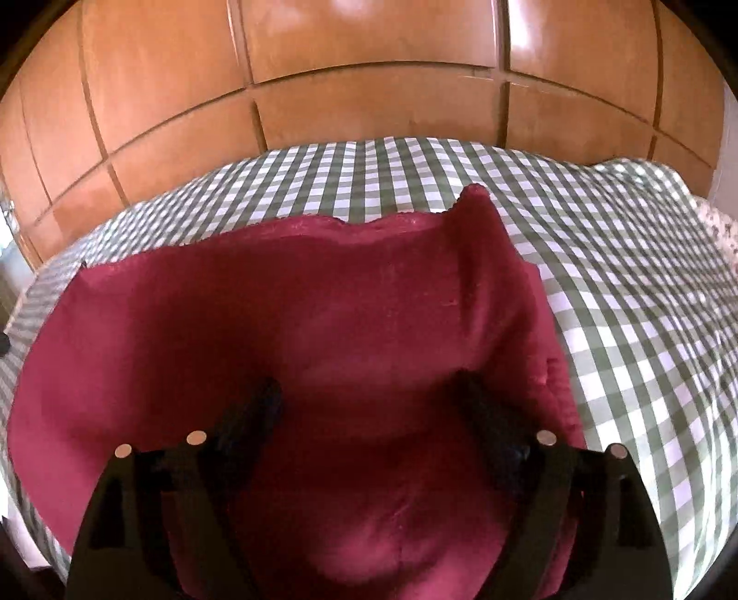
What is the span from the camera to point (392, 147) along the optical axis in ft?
1.14

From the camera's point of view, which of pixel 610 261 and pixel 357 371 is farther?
pixel 610 261

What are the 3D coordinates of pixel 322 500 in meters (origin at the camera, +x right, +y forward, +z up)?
(-0.016, 0.081, -0.065)

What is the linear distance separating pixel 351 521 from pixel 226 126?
1.777ft

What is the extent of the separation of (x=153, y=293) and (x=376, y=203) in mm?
210

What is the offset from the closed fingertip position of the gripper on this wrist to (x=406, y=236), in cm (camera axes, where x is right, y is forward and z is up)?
(2.0, 3.0, 7.9)

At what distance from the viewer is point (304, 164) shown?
349mm

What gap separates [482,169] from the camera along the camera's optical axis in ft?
0.95

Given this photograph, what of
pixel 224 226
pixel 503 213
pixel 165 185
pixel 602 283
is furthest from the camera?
pixel 165 185

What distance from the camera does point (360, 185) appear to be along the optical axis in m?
0.29

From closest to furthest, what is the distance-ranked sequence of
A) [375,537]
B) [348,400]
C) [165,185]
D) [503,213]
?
[375,537]
[348,400]
[503,213]
[165,185]

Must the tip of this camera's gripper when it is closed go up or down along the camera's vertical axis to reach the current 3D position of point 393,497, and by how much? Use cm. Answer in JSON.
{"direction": "down", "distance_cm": 2.6}

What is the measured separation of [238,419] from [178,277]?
12.0 cm

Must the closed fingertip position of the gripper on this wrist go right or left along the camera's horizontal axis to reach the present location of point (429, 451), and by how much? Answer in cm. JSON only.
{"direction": "right", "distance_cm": 2.1}

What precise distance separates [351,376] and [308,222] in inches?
4.09

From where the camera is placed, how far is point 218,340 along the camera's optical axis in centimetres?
13.0

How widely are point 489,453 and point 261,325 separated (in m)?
0.11

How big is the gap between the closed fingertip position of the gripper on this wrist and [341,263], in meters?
0.07

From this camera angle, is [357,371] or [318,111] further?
[318,111]

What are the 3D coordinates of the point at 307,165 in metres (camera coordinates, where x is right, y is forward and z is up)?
(-0.083, 0.344, 0.193)

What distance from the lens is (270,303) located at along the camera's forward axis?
0.14m

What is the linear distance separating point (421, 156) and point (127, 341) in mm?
355

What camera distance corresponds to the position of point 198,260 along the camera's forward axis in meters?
0.16

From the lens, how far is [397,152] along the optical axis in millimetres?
336

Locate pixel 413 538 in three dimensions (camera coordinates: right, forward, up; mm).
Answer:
(14, 70, -74)

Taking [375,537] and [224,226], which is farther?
[224,226]

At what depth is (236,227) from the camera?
0.892ft
